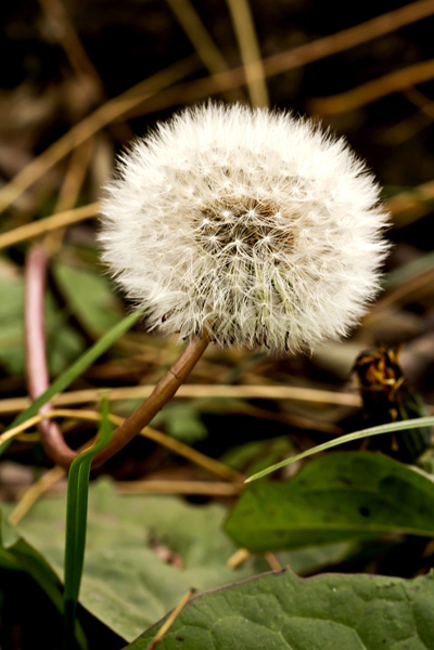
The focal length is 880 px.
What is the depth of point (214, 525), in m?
0.168
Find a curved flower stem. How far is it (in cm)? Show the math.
Position in the image: (39, 353)
Edges: (30, 249), (59, 464)
Size in pixels = √((59 - 30)² + (464 - 249)²) = 217 px
Physical size ≈ 4.0 cm
Distance from the camera = focal length · physical size / size in pixels = 880 · 4.0 / 217 = 16.2 cm
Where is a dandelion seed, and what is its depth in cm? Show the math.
Position in the image: (245, 230)
Edges: (109, 195), (380, 262)
Size in pixels = √((380 - 109)² + (262 - 195)²) = 279 px
Physical size ≈ 3.9 cm
Distance from the camera = focal length · physical size / size in pixels = 880 · 3.9 / 279 = 12.3 cm
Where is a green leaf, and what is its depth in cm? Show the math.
Position in the image: (79, 521)
Edges: (64, 647), (103, 400)
Size in pixels = √((103 - 64)² + (647 - 400)²) = 250 px
Physical size ≈ 3.3 cm
Distance from the camera = focal length · physical size / size in pixels = 880 · 3.3 / 250 = 11.6 cm
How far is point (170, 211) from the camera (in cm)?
12.4
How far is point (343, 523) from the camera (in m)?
0.141
